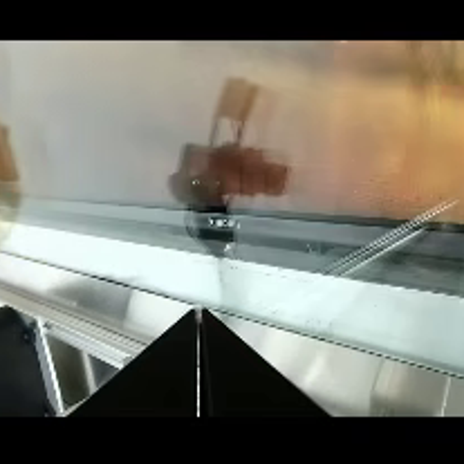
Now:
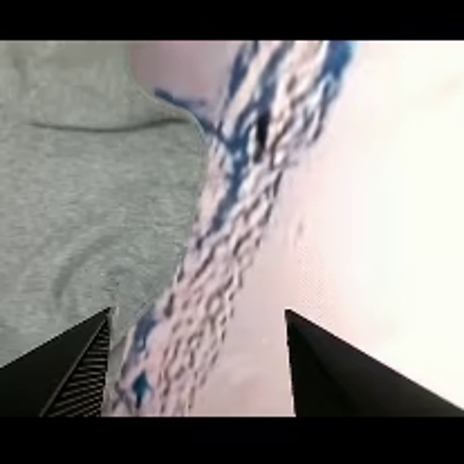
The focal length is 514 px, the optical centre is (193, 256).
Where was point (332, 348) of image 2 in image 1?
on the gripper
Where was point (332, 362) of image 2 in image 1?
on the gripper
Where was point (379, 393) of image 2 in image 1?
on the gripper
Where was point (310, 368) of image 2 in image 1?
on the gripper
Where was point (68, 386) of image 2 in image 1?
on the gripper
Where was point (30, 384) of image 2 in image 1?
on the gripper
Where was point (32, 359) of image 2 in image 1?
on the gripper
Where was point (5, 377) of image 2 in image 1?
on the gripper
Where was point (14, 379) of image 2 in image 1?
on the gripper
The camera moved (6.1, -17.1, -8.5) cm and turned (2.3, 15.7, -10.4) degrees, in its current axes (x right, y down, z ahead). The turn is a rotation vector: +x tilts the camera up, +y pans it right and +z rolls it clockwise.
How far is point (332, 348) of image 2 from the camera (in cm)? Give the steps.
Match in image 1: it moves with the camera, so can't triangulate
Estimated depth ≈ 13.4 cm
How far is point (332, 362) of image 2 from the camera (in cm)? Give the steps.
Match in image 1: it moves with the camera, so can't triangulate
Estimated depth ≈ 12.6 cm
